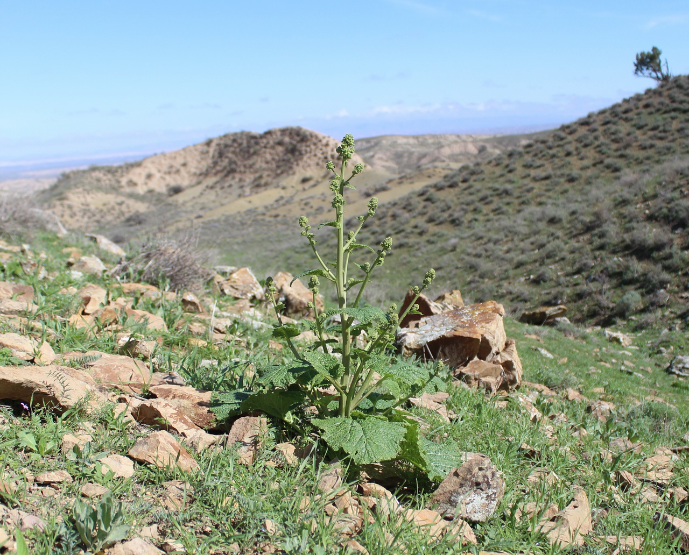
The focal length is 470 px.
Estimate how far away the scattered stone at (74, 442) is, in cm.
212.5
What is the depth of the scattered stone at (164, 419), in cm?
245.7
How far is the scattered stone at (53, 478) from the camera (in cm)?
187.3
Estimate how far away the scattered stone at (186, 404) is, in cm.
260.7
